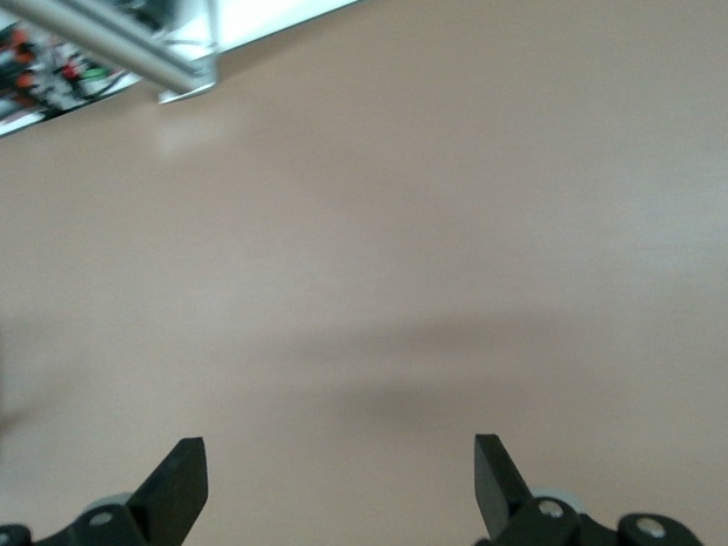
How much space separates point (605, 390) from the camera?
1.264 feet

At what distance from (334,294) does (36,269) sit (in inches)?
20.15

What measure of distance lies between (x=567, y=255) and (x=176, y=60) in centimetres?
47.5

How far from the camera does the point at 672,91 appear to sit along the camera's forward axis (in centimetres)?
37.0

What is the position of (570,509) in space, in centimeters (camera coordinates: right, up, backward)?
(4.7, -5.4, -10.2)

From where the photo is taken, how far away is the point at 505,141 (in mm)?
423

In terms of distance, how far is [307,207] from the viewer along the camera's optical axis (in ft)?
1.660

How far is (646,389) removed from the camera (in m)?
0.373

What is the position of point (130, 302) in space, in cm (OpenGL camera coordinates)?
(-31.3, -4.0, -61.2)

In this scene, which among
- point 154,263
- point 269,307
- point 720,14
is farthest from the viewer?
point 154,263

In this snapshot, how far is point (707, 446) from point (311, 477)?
0.371 meters

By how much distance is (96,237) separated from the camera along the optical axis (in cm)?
64.2

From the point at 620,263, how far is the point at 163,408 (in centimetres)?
54.9

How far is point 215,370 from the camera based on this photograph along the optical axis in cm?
55.2

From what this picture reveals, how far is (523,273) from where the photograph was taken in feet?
1.358

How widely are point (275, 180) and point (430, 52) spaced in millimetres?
215

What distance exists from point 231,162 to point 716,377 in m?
0.528

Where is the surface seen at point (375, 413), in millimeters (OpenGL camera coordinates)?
(12, -146, -468)

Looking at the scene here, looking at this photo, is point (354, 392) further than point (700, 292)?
Yes

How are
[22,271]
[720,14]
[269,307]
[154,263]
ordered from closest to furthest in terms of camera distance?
[720,14]
[269,307]
[154,263]
[22,271]

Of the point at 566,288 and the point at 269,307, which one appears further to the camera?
the point at 269,307

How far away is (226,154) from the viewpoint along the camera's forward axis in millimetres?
553
